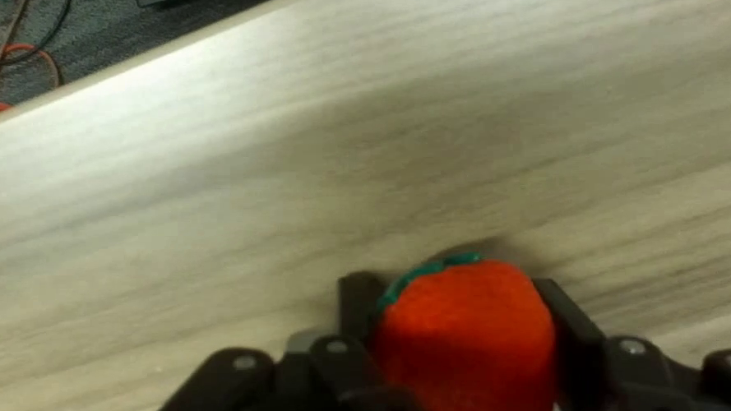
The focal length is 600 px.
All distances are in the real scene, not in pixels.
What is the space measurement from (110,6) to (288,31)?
45.69 inches

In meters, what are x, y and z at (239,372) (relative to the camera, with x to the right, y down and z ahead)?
(-0.024, 0.032, 0.111)

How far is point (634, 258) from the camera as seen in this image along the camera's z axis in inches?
6.76

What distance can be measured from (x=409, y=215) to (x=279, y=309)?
4.7cm

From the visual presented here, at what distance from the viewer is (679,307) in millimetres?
175

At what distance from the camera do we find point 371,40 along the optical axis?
0.158m

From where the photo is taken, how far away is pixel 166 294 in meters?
0.171

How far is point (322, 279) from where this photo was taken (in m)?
0.171

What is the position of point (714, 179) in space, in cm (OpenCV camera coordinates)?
(9.4, -0.7, 16.8)

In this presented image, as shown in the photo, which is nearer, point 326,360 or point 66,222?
point 326,360

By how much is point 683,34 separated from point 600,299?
73 millimetres

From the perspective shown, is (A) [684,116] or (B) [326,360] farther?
(A) [684,116]

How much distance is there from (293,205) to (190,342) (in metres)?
0.052

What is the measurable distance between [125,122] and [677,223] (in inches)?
6.03

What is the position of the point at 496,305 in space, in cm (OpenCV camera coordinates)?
(2.9, 2.3, 13.6)

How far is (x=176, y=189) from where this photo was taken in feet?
0.542

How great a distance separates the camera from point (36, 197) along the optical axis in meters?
0.165

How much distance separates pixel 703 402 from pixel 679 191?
6.9 centimetres

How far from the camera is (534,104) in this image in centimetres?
16.3

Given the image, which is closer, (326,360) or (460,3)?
(326,360)

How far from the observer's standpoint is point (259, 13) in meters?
0.157
